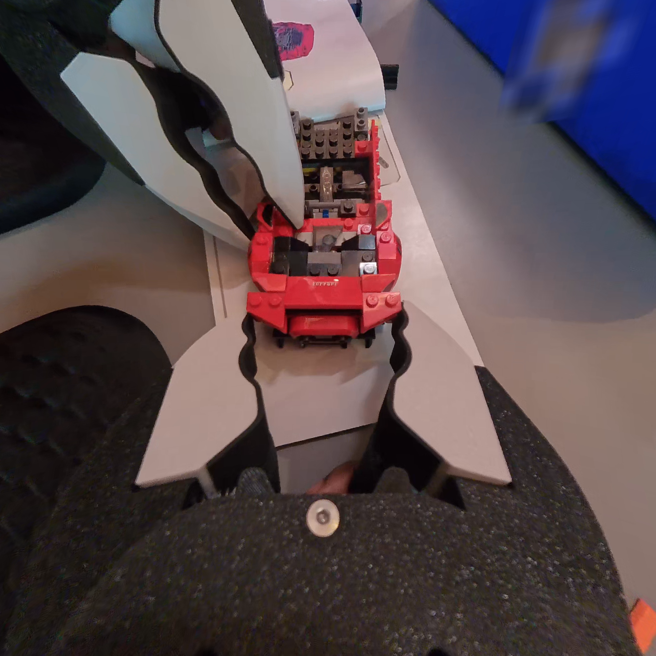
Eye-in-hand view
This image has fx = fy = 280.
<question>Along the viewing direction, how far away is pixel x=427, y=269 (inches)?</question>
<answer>6.0 inches</answer>
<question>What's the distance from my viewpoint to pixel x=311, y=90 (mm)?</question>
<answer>175 millimetres</answer>
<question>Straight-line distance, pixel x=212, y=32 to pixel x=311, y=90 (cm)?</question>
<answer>9.9 centimetres</answer>
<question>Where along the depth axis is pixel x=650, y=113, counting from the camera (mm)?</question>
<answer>128 millimetres</answer>
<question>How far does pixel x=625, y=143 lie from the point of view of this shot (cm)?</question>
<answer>14.1 centimetres</answer>
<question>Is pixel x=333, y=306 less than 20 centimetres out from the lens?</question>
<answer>Yes</answer>
